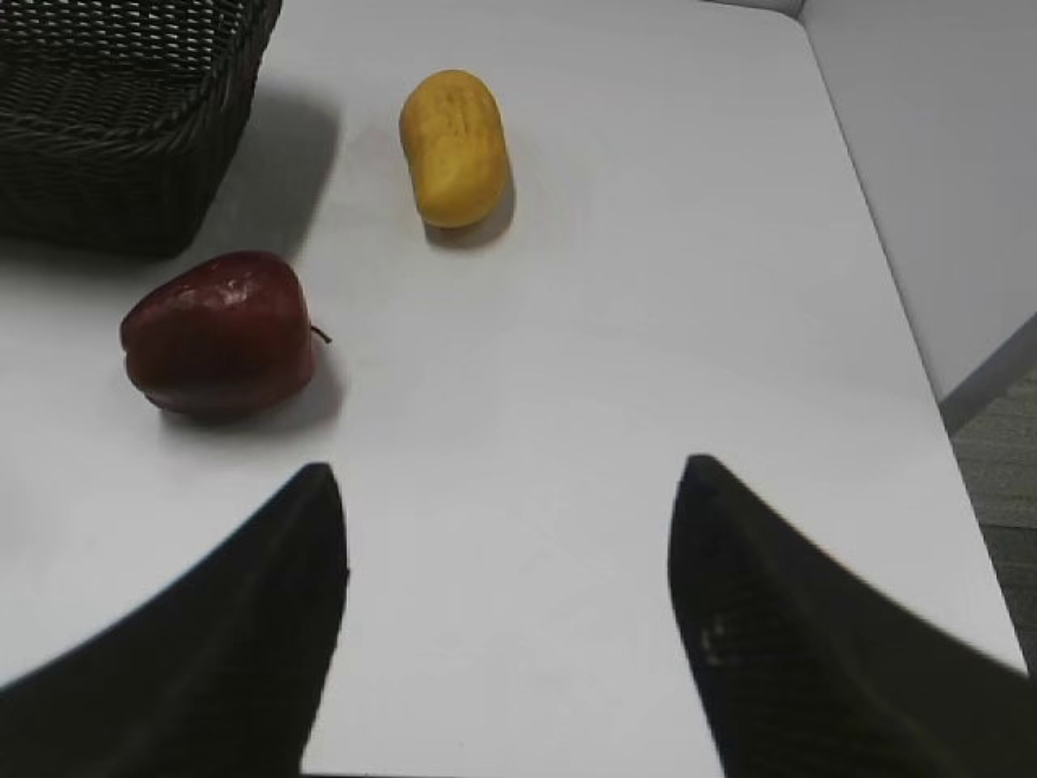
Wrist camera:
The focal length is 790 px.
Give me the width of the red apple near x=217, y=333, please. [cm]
8.0 cm
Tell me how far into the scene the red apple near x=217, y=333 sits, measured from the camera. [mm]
338 mm
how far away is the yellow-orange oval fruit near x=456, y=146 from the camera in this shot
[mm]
453 mm
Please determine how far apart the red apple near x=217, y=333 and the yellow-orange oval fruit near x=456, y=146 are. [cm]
18.3 cm
